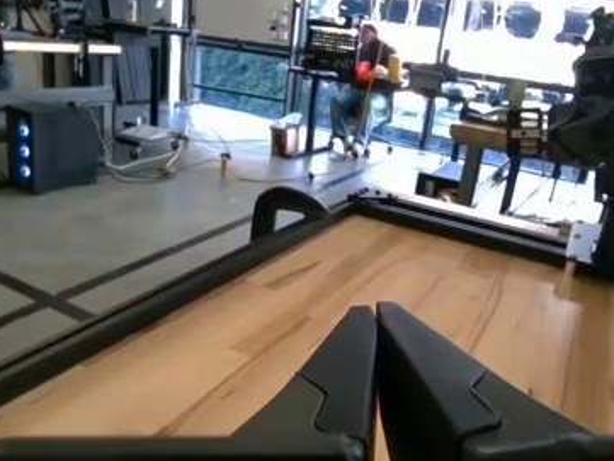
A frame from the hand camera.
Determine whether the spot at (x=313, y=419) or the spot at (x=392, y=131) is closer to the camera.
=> the spot at (x=313, y=419)
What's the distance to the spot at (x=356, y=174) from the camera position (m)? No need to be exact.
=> about 4.4 m
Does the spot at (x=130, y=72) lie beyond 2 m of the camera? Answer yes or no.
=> yes
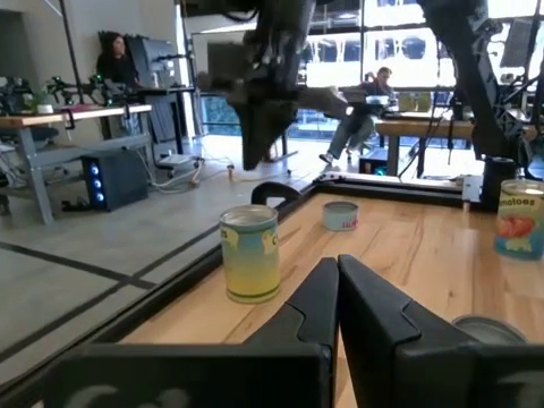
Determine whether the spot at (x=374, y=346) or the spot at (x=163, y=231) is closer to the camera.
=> the spot at (x=374, y=346)
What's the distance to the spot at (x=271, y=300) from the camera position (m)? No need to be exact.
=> about 0.4 m
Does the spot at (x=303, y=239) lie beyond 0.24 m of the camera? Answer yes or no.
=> yes
